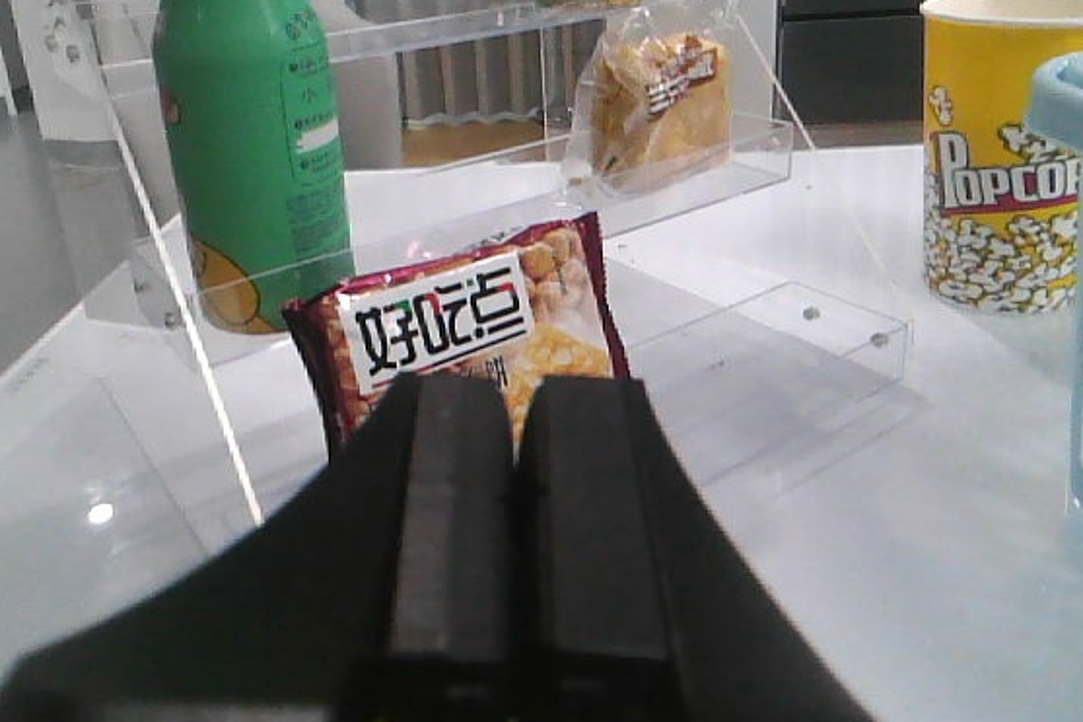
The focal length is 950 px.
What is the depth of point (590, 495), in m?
0.088
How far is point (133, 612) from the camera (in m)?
0.068
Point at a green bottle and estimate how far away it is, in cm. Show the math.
Position in the image: (240, 51)
Edges: (158, 76), (325, 48)
Apparent span = sqrt((325 - 158)**2 + (76 - 48)**2) = 169 px
Actual span ~ 6.2 cm
Distance from the camera = focal length * actual span / apparent span = 950 * 6.2 / 169 = 34.9 cm
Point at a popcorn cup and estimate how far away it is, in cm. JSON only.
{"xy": [1000, 183], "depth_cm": 55.1}
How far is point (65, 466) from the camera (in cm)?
48.9
